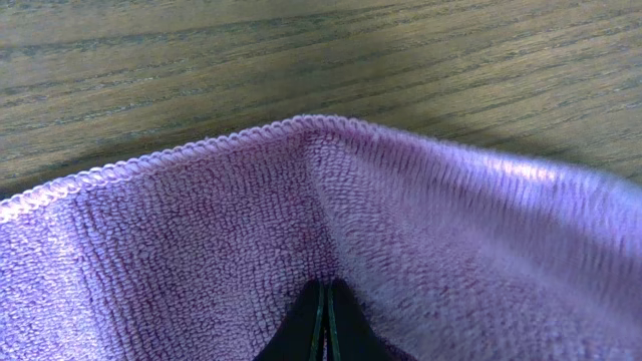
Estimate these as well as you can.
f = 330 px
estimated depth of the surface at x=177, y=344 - 88 mm
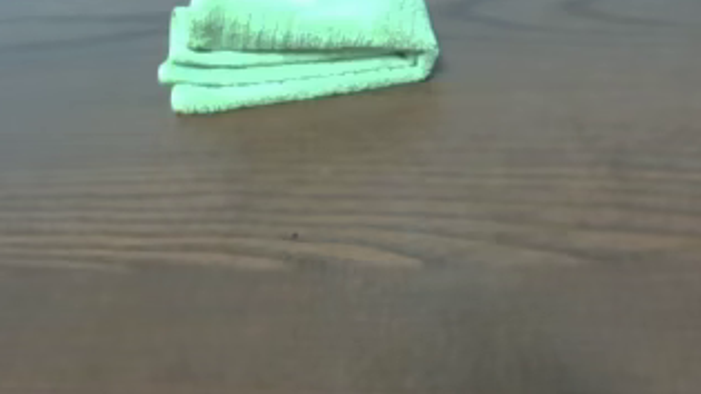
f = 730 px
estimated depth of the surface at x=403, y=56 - 437 mm
